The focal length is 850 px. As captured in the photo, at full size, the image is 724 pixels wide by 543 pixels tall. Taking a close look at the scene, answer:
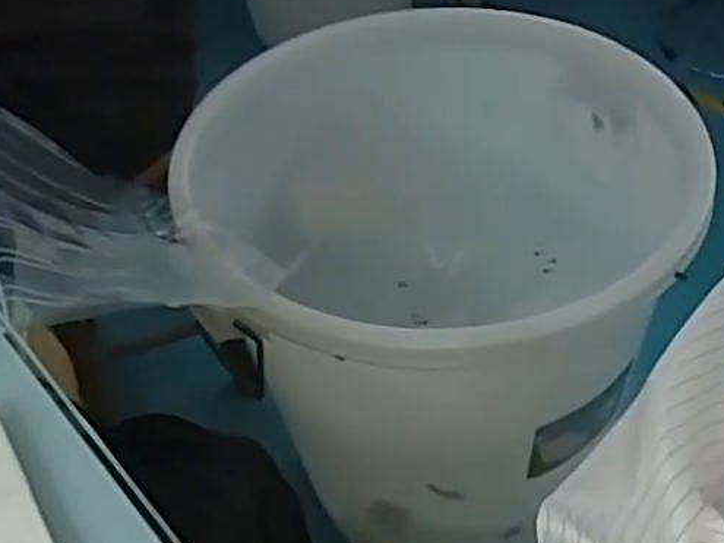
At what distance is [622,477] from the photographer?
0.275 metres

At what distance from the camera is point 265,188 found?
1.065 metres

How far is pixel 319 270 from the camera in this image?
1.193m

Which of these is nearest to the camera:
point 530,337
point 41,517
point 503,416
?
point 41,517

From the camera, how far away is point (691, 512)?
23.7 cm

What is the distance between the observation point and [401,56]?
0.940 meters

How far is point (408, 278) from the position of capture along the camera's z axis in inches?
47.66

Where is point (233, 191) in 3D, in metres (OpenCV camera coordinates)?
(-0.158, -0.100, 1.058)

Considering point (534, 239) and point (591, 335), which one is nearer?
point (591, 335)

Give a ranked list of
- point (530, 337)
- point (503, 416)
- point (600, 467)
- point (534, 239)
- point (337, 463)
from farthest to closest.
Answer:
point (534, 239), point (337, 463), point (503, 416), point (530, 337), point (600, 467)

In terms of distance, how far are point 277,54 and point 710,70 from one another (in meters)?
1.115

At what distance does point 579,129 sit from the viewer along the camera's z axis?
97.1 centimetres

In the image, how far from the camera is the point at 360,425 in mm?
782

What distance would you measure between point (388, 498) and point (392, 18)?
515mm

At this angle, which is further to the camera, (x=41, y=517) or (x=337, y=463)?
(x=337, y=463)

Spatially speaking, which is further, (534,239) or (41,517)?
(534,239)

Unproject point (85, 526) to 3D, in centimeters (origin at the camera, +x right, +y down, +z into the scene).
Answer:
(-10.0, 9.2, 32.3)

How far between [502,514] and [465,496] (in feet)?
0.208

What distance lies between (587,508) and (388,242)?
893 millimetres

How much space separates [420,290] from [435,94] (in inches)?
13.42

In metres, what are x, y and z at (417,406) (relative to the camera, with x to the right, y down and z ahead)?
(0.046, 0.110, 0.707)

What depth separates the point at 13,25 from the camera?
866 mm

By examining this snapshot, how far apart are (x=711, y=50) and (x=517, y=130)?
94.0cm
